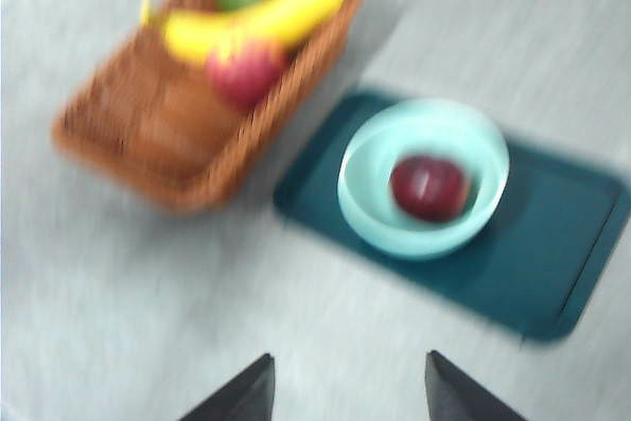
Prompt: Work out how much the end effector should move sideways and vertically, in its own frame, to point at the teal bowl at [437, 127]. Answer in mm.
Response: Move the gripper 71 mm right and 27 mm up.

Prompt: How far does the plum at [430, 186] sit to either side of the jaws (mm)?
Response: Best guess: 59 mm right.

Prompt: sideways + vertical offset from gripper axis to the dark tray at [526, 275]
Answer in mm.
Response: To center the dark tray at [526, 275] on the tool axis, the gripper moves 134 mm right and 74 mm down.

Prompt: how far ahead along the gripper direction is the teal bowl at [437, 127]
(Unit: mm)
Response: 287 mm from the fingertips.

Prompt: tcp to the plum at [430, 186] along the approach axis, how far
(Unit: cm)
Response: Something like 23.6 cm.

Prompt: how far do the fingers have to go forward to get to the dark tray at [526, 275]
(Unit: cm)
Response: The dark tray at [526, 275]: 22.5 cm.

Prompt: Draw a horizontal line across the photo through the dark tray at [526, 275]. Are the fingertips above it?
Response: No.

